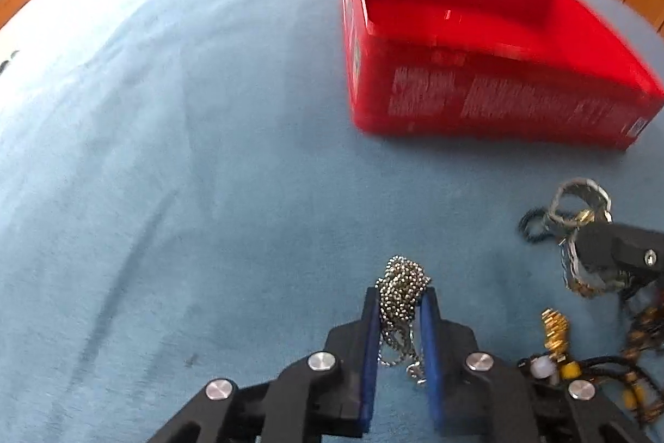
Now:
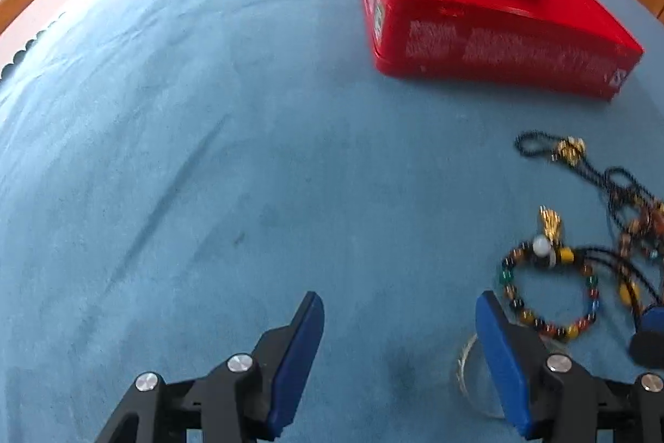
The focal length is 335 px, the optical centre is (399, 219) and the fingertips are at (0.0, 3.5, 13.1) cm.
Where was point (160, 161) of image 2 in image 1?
[106, 247]
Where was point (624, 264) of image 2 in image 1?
[632, 369]
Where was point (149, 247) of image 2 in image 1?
[102, 352]
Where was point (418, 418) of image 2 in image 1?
out of view
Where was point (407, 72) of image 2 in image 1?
[391, 130]
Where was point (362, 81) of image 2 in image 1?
[335, 145]
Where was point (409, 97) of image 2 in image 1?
[392, 168]
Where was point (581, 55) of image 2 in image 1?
[600, 105]
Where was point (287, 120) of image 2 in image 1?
[241, 201]
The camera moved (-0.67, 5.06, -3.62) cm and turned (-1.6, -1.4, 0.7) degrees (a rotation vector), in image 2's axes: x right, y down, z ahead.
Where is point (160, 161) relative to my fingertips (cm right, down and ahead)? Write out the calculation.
In image 1: (106, 247)
Lens distortion: too large to triangulate
Depth by eye ≈ 17.1 cm
Right of the camera ≈ -15.2 cm
Down from the camera ≈ -3.7 cm
From the fingertips = (right, down, depth) - fingertips = (-15.2, -3.7, 17.1) - (0.0, 3.5, 13.1) = (-15.2, -7.2, 4.0) cm
Between the fingers? no
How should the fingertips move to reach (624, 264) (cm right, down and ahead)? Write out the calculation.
In image 1: (632, 369)
Lens distortion: too large to triangulate
Depth by eye ≈ 17.9 cm
Right of the camera ≈ 14.4 cm
Down from the camera ≈ 2.9 cm
From the fingertips = (right, down, depth) - fingertips = (14.4, 2.9, 17.9) - (0.0, 3.5, 13.1) = (14.4, -0.6, 4.8) cm
Between the fingers? no
